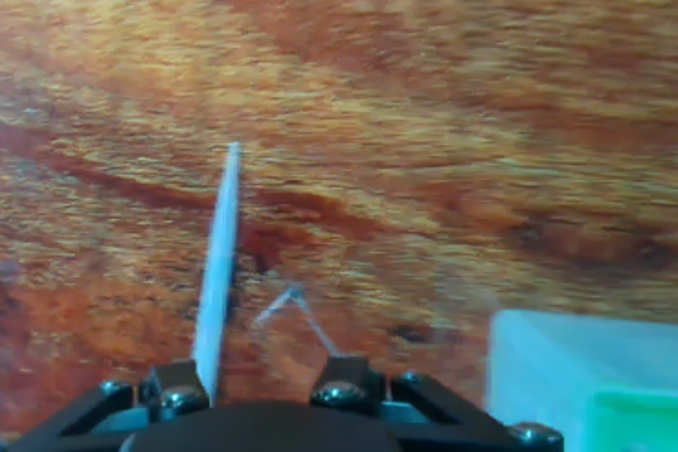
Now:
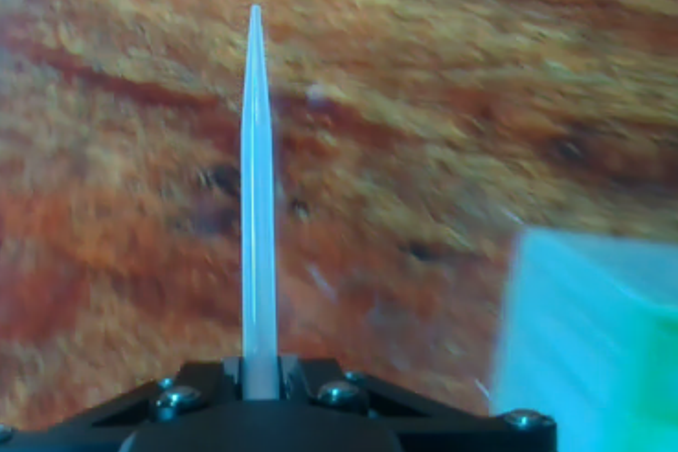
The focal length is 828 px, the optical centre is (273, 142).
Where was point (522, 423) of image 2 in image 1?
on the gripper
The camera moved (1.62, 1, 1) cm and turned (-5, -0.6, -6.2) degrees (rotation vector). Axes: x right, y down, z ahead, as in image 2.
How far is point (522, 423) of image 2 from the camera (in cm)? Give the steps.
Match in image 1: it moves with the camera, so can't triangulate
Depth by eye ≈ 12.1 cm
